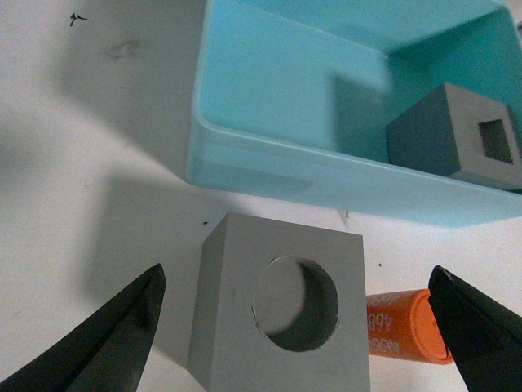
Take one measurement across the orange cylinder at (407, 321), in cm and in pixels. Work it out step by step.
Real size ≈ 4.3 cm
Edges: (405, 290), (411, 360)
Size in pixels = sqrt((411 - 405)^2 + (360 - 290)^2) = 70 px
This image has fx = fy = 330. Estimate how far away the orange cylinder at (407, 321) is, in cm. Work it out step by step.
Distance from the camera = focal length * real size / size in pixels = 330 * 4.3 / 70 = 20.3 cm
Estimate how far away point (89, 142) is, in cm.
24.8
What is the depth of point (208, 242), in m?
0.23
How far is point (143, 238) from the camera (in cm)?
23.8
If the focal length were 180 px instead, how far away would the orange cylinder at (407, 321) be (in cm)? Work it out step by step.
Distance from the camera = focal length * real size / size in pixels = 180 * 4.3 / 70 = 11.1 cm
